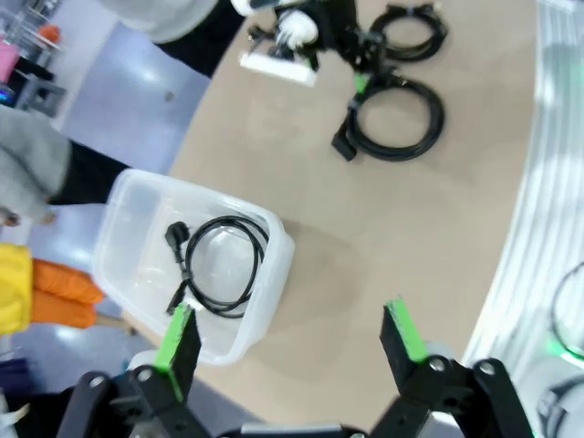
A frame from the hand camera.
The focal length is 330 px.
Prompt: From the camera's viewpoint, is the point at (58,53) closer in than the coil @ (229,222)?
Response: no

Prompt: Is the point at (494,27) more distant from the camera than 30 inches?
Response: no

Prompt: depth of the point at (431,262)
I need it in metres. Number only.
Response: 0.419

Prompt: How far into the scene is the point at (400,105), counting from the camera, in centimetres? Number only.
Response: 47.3

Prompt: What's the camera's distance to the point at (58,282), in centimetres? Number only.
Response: 124.4

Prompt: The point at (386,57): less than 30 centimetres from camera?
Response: no

